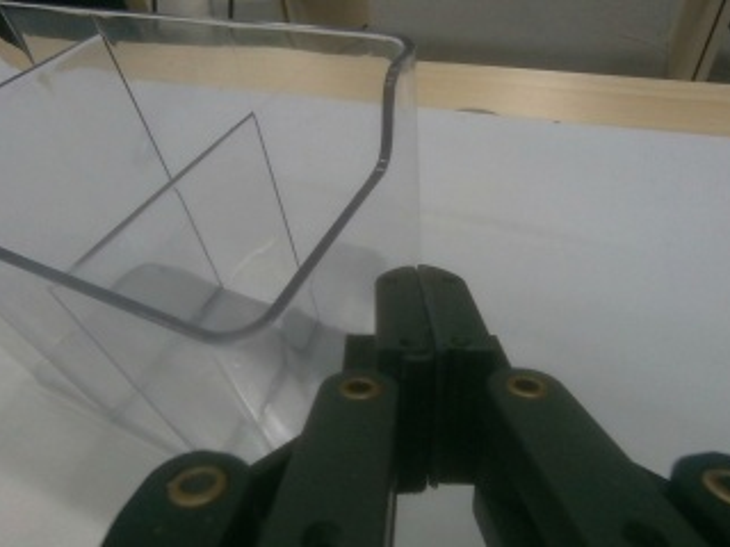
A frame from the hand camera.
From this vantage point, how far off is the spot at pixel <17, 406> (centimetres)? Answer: 16.8 centimetres.
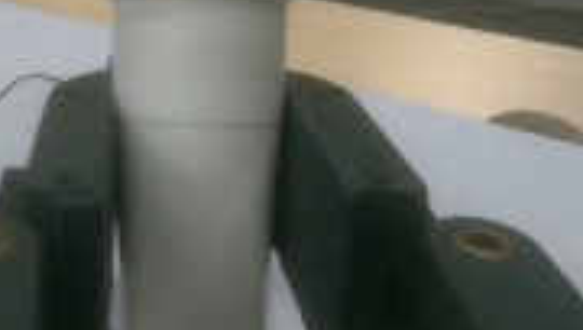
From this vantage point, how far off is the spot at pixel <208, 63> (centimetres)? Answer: 7.4 centimetres.
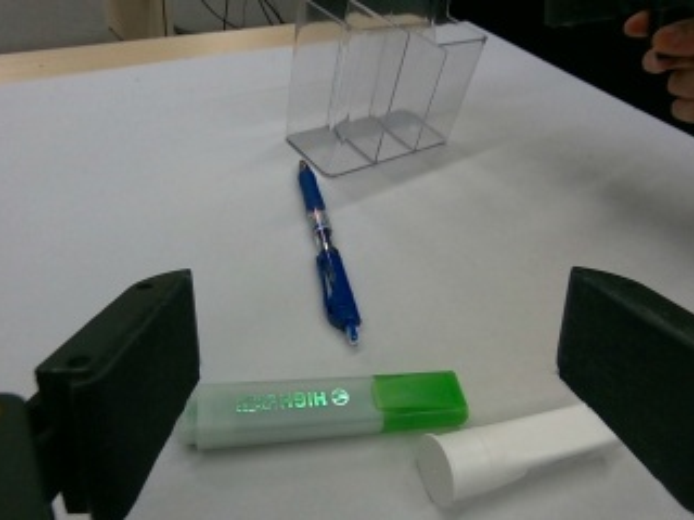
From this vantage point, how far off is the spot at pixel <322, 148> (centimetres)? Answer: 32.2 centimetres.
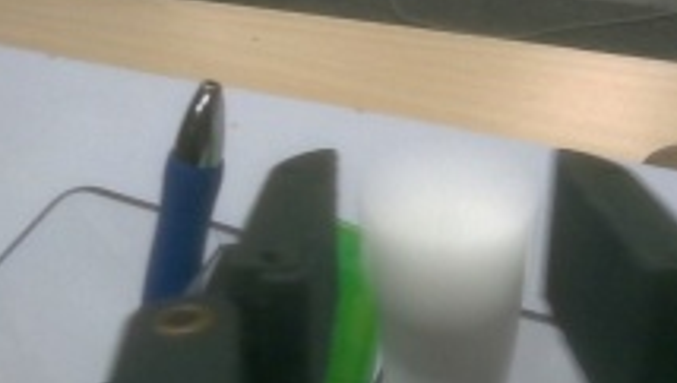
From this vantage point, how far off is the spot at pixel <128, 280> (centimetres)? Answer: 28.3 centimetres.
